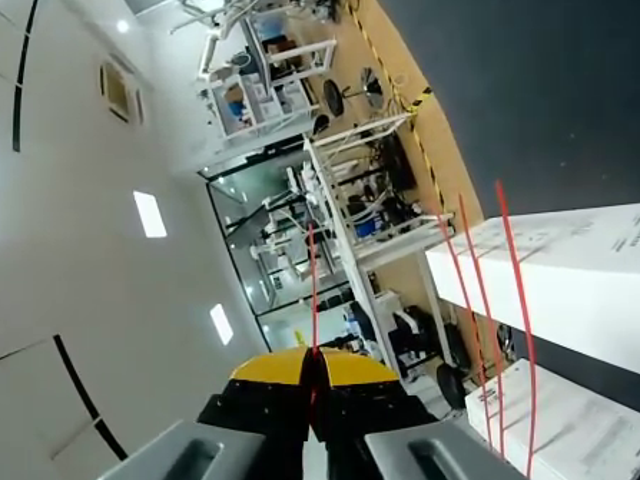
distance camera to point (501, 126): 26 cm
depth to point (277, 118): 415 cm
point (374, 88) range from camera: 218 cm
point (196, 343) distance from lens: 343 cm
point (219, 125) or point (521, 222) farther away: Point (219, 125)
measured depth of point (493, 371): 191 cm
